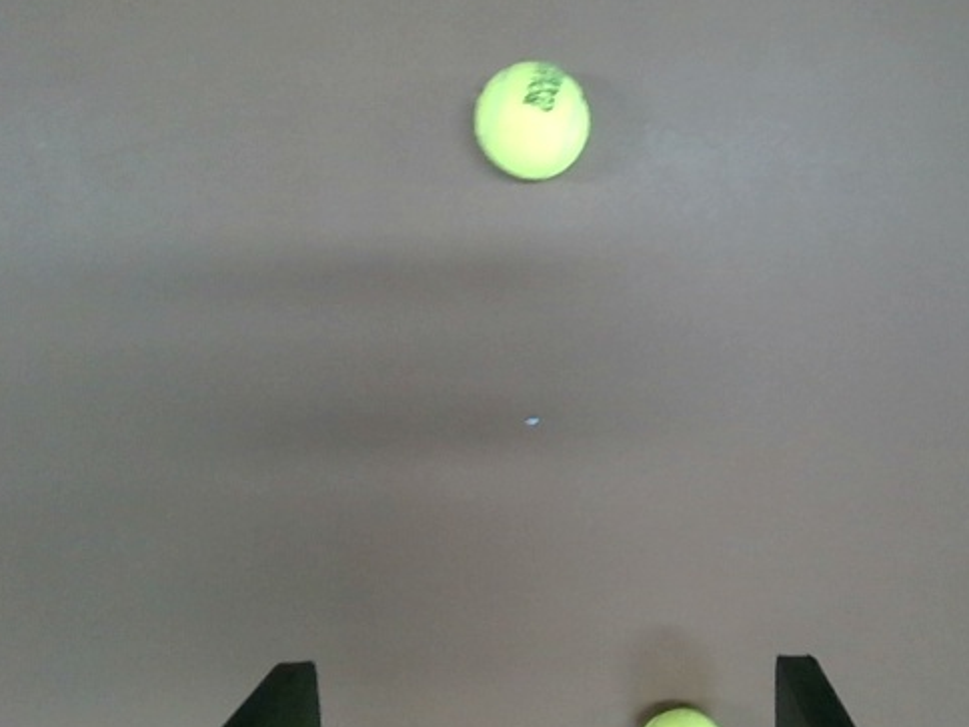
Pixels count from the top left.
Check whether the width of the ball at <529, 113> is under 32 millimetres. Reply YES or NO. NO
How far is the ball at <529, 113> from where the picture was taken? Maybe 445 millimetres.
